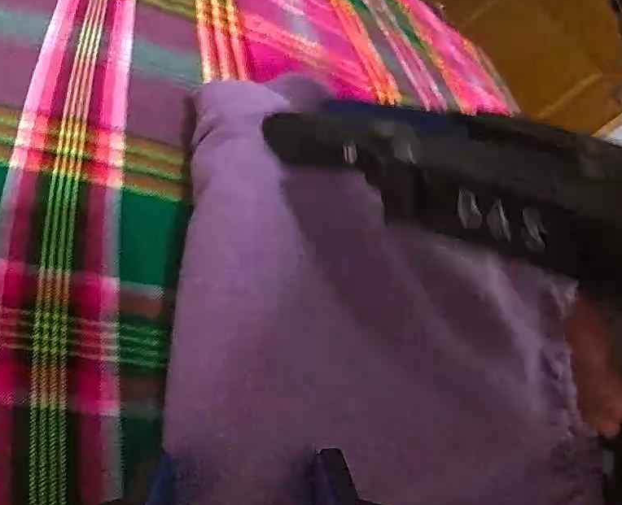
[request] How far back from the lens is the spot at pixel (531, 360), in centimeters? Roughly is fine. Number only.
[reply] 21
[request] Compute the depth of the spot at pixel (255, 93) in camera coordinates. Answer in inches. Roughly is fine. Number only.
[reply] 8
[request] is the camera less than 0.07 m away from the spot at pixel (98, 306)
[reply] No
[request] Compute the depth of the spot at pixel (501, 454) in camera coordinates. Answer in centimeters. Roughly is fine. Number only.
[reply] 18
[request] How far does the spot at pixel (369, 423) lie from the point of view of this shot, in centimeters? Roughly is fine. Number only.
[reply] 16
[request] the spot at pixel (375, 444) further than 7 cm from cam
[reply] Yes
